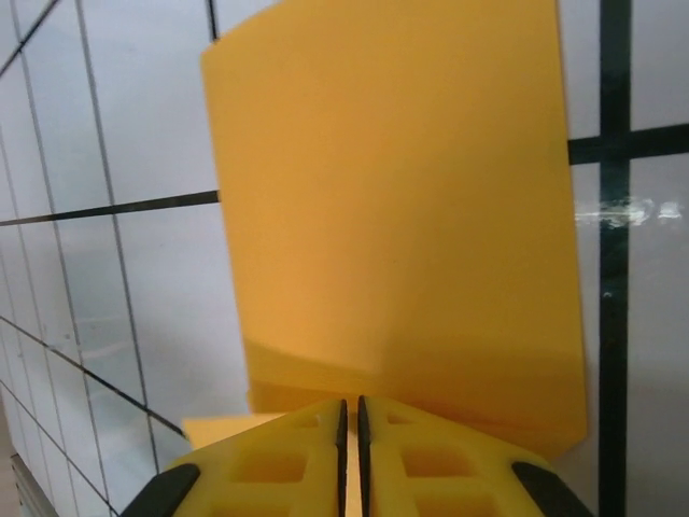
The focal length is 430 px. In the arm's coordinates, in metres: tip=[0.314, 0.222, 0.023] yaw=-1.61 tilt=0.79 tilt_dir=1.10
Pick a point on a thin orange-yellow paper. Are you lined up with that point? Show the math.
Thin orange-yellow paper: at (391, 139)
Spot straight below the gripper: (386, 400)
Gap right in the image ≈ 0.004 m
Gap up in the image ≈ 0.060 m
Image right, in the arm's axes = (cos(yaw), sin(yaw)) = (cos(-1.61), sin(-1.61)) = (-0.039, -0.999)
Image up, in the arm's axes = (-sin(yaw), cos(yaw)) = (0.999, -0.039)
Move = gap right × image right + gap up × image up = 0.004 × (-0.039, -0.999) + 0.060 × (0.999, -0.039) = (0.060, -0.006) m
New position = tip + move = (0.314, 0.222) + (0.060, -0.006) = (0.374, 0.216) m
Length of the move = √(0.060² + (-0.006)²) = 0.060 m
Lined up (within 0.02 m)? 0.060 ≥ 0.02, so no
